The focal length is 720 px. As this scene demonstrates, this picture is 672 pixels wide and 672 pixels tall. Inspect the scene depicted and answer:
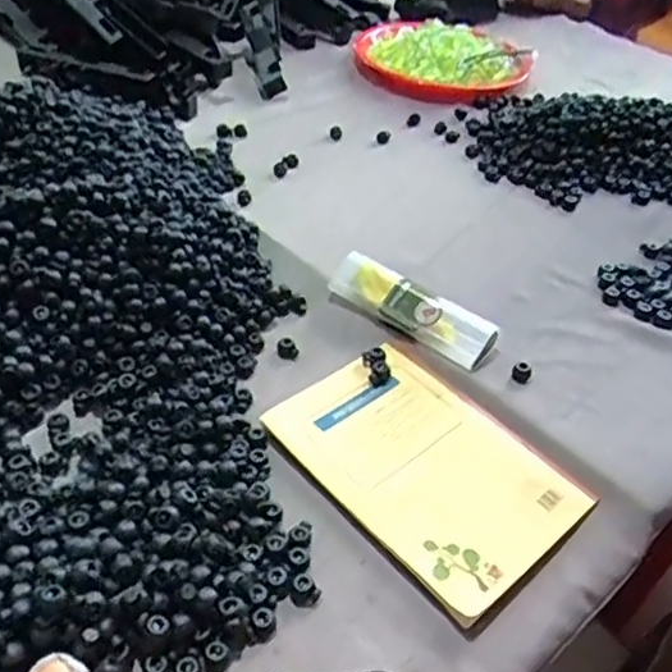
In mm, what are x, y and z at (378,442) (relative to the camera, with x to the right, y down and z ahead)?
(31, 79, 537)

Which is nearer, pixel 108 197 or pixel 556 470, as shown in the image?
pixel 556 470

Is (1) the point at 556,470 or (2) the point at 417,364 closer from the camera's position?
(1) the point at 556,470

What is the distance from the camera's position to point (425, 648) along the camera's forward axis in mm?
432

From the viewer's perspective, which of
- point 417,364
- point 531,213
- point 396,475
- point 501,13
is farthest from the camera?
point 501,13

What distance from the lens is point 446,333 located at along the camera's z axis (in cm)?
61.0

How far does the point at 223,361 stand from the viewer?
591mm

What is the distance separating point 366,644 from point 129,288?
1.085 feet

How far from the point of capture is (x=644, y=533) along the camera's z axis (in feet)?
1.59

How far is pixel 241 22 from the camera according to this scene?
1.07 m

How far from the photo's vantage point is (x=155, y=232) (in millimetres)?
614

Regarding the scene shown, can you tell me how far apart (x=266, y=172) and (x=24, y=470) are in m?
0.45

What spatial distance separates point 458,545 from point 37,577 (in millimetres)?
259

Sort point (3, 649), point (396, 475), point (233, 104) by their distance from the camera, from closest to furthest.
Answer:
point (3, 649) < point (396, 475) < point (233, 104)

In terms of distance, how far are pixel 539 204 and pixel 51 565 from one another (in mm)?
616

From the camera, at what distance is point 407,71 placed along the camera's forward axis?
3.386ft

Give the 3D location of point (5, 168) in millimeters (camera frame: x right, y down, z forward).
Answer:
(-337, -171, 732)

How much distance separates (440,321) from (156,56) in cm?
59.5

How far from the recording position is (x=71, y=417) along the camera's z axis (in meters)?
0.54

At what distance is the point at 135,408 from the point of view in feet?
1.78

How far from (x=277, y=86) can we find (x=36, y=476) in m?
0.66

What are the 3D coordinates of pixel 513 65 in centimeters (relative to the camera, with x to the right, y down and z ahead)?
(26.4, -40.0, 105.7)
